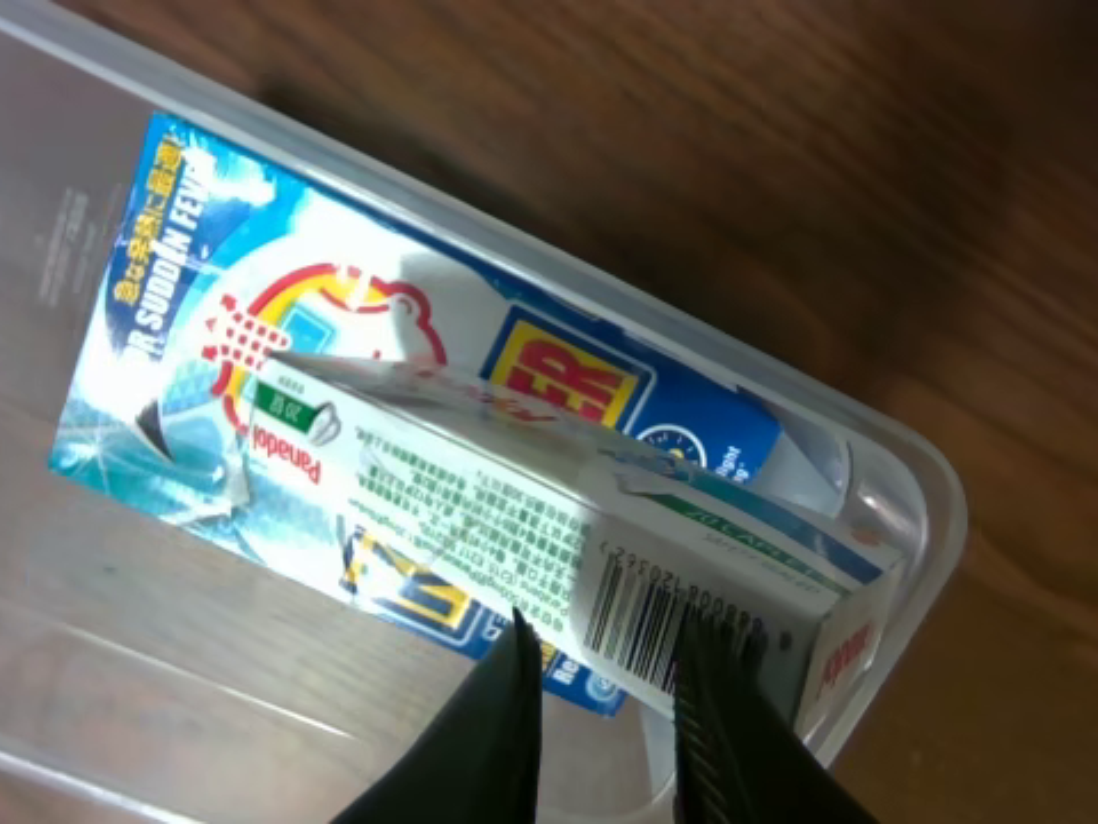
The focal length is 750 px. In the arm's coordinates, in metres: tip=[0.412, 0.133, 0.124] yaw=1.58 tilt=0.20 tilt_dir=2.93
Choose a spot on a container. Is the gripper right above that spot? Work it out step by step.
Container: at (124, 667)
Spot straight below the gripper: (605, 649)
Offset right in the image ≈ -0.159 m
Offset up in the image ≈ -0.088 m
Image right, in the arm's axes = (cos(yaw), sin(yaw)) = (cos(1.58), sin(1.58)) = (-0.009, 1.000)
Image up, in the arm's axes = (-sin(yaw), cos(yaw)) = (-1.000, -0.009)
Move = offset right × image right + offset up × image up = -0.159 × (-0.009, 1.000) + (-0.088) × (-1.000, -0.009) = (0.089, -0.158) m
Target = tip + move = (0.412, 0.133) + (0.089, -0.158) = (0.501, -0.025) m
Distance to move = √(0.089² + (-0.158)²) = 0.181 m
Lined up (within 0.02 m)? 0.181 ≥ 0.02, so no
